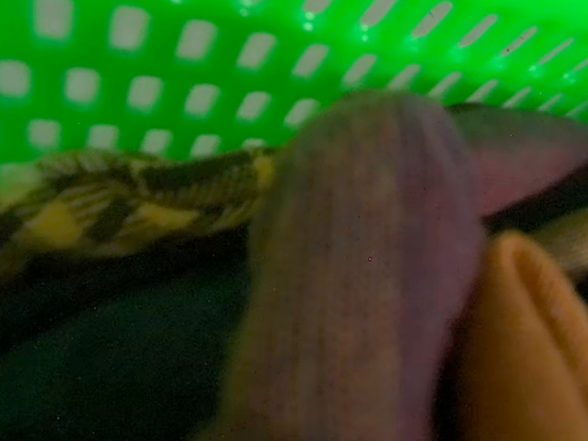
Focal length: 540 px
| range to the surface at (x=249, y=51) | 84 millimeters. |
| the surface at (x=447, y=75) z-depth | 94 millimeters. |
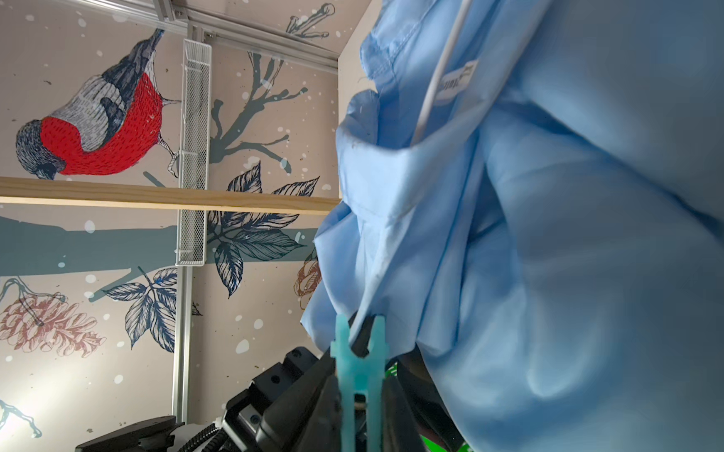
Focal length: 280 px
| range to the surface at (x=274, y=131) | 769 millimeters. |
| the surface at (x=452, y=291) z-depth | 160 millimeters. |
